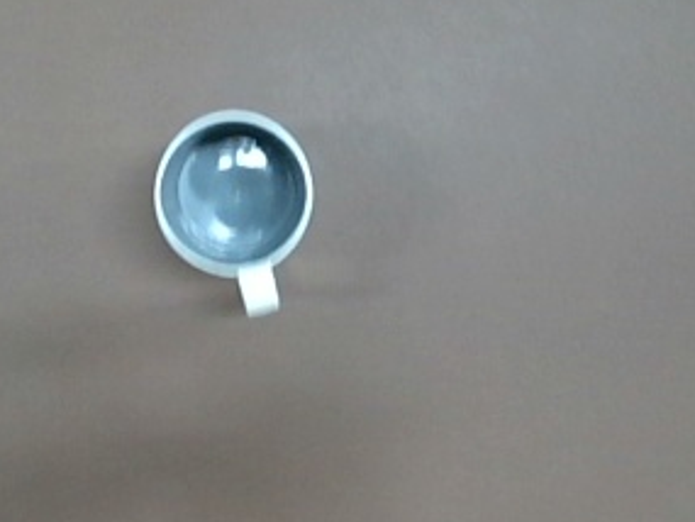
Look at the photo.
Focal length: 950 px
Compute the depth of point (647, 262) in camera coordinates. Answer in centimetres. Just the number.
60.5
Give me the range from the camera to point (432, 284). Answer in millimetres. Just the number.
595
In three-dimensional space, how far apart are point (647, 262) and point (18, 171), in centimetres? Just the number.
39.2
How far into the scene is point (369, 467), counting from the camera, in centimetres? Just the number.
60.2
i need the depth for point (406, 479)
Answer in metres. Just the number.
0.604
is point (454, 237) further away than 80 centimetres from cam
No.
